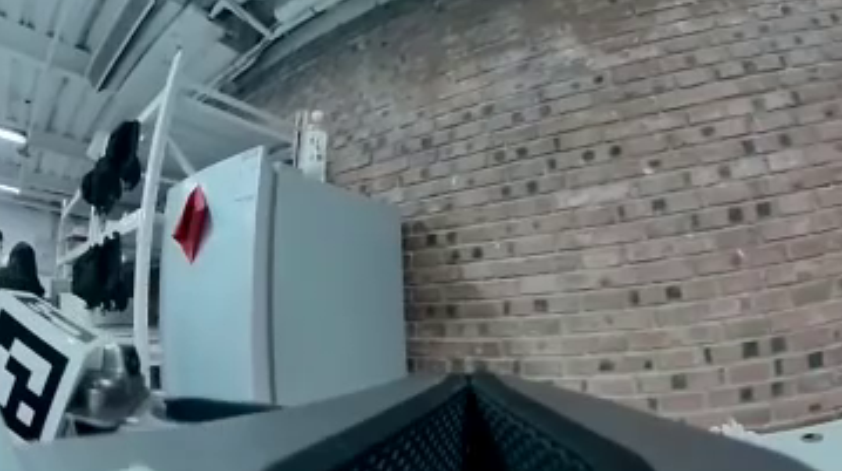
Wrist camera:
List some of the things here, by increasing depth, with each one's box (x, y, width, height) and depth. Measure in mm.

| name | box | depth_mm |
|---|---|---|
| white refrigerator | [159, 148, 247, 257] | 688 |
| red cloth | [174, 185, 37, 77] | 702 |
| white metal rack | [56, 52, 258, 318] | 1201 |

